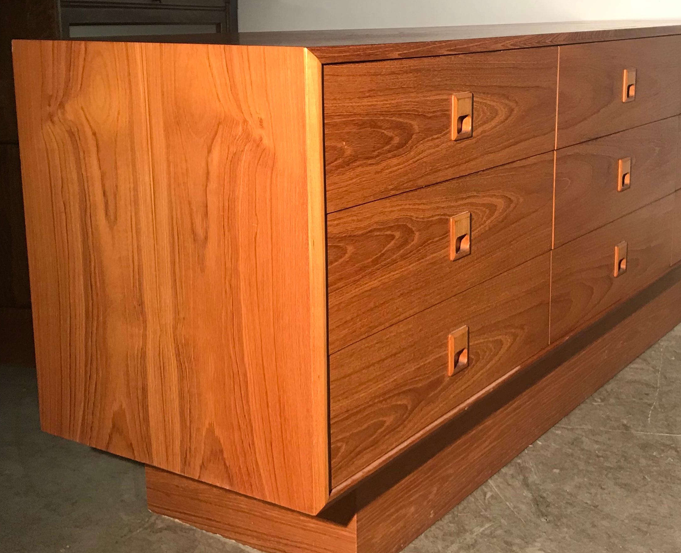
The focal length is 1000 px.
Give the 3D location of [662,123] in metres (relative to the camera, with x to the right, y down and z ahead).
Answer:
(0.67, -0.32, 2.06)

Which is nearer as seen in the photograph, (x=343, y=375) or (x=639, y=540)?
(x=343, y=375)

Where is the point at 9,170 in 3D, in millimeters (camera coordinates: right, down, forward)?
(-691, -223, 2137)

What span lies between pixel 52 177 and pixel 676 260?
1.46 meters

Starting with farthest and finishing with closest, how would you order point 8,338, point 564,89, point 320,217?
point 8,338 > point 564,89 > point 320,217

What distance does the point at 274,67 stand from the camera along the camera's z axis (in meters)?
1.08

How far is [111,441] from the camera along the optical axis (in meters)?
1.39

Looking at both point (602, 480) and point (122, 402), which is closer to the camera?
point (122, 402)

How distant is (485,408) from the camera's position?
162cm

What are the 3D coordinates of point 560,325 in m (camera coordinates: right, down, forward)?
(0.38, 0.08, 1.72)

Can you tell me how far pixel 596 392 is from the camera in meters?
2.04

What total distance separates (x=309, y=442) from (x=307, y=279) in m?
0.20

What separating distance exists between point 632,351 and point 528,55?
936 millimetres

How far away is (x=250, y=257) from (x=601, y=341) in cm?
110

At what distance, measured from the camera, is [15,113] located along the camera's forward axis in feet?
6.75

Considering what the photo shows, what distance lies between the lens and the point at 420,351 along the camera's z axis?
1.33 metres

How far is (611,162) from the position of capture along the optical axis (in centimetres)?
184

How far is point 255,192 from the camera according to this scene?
1142 millimetres

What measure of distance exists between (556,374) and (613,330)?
29 centimetres

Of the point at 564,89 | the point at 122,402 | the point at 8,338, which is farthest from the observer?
the point at 8,338

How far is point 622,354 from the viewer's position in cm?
215

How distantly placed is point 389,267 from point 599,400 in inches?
36.3
